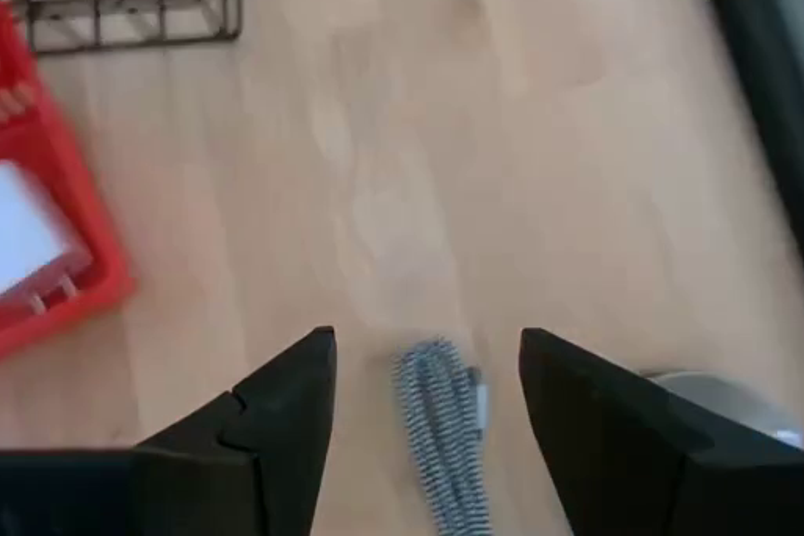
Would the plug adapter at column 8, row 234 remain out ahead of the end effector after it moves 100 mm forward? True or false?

False.

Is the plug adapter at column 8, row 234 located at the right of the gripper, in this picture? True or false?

False.

